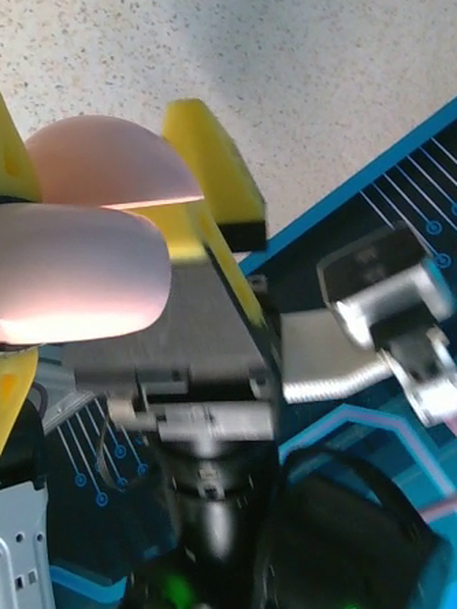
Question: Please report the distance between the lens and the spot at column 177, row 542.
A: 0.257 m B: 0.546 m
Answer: A

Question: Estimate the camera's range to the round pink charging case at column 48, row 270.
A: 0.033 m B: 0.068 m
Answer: B

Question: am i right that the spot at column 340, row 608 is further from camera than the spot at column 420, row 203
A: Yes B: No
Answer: B

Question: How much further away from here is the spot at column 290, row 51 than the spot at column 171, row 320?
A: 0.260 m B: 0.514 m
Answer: A

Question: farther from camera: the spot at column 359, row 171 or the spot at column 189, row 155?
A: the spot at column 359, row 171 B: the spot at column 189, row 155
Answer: A

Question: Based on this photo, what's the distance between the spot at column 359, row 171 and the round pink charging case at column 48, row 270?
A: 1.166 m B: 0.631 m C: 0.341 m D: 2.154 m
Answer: B

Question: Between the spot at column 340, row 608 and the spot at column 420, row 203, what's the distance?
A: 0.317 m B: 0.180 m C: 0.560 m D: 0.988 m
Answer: C

